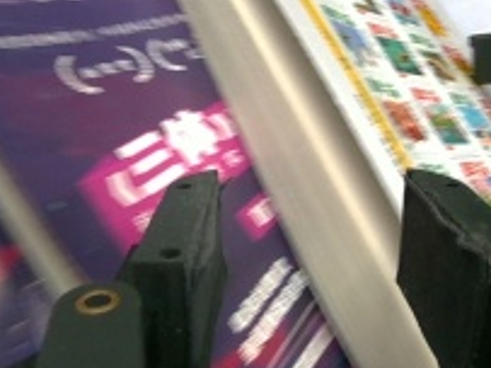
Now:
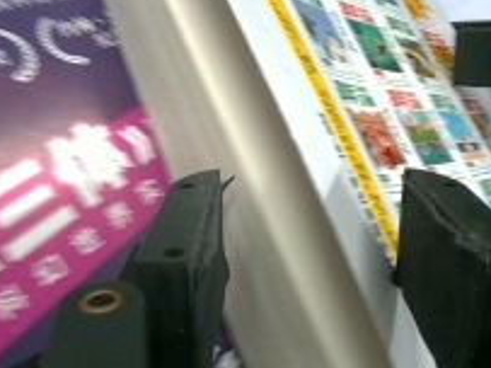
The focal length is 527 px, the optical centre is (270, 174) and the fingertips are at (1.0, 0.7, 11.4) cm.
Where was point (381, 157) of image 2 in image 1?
[406, 132]
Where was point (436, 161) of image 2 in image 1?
[454, 141]
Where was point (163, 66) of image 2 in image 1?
[238, 71]
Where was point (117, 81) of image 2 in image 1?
[204, 82]
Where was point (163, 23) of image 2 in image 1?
[241, 39]
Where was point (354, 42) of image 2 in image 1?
[381, 52]
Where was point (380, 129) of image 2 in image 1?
[404, 114]
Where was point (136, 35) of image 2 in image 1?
[218, 49]
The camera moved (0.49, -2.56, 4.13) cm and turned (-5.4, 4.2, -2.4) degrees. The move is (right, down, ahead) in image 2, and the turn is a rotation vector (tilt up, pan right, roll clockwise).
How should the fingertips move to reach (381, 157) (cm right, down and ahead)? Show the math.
In image 1: (406, 132)
Lens distortion: small
Without the rotation = (406, 132) rotated by (5.4, -4.2, 2.4) degrees = (369, 88)
Parallax in y = 88 - 157 = -69 px
Pixels from centre = 88 - 174 = -86 px
Depth = (focal length · move down - pixels from centre · move ahead) / parallax = (527 · (-2.56) - (-86) · 4.13) / (-69) = (-1349.12 - (-355.18)) / (-69) = -993.94 / (-69) = 14.4 cm
Right of the camera = (x - centre x) · depth / focal length = (381 - 270) · 14.4 / 527 = 3.0 cm
Down from the camera = (y - centre y) · depth / focal length = (157 - 174) · 14.4 / 527 = -0.5 cm
Offset = (right, down, depth) - fingertips = (3.0, -0.5, 14.4) - (1.0, 0.7, 11.4) = (2.0, -1.2, 3.0) cm
Would closing now pinch that exact spot? no
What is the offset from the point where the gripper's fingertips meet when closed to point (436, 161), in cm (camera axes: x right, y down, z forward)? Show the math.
In image 1: (454, 141)
Lens distortion: small
Without the rotation = (454, 141) rotated by (5.4, -4.2, 2.4) degrees = (415, 99)
Parallax in y = 99 - 161 = -62 px
Pixels from centre = 99 - 174 = -75 px
Depth = (focal length · move down - pixels from centre · move ahead) / parallax = (527 · (-2.56) - (-75) · 4.13) / (-62) = (-1349.12 - (-309.75)) / (-62) = -1039.37 / (-62) = 16.8 cm
Right of the camera = (x - centre x) · depth / focal length = (436 - 270) · 16.8 / 527 = 5.3 cm
Down from the camera = (y - centre y) · depth / focal length = (161 - 174) · 16.8 / 527 = -0.4 cm
Offset = (right, down, depth) - fingertips = (5.3, -0.4, 16.8) - (1.0, 0.7, 11.4) = (4.3, -1.1, 5.4) cm
Would closing now pinch that exact spot? no
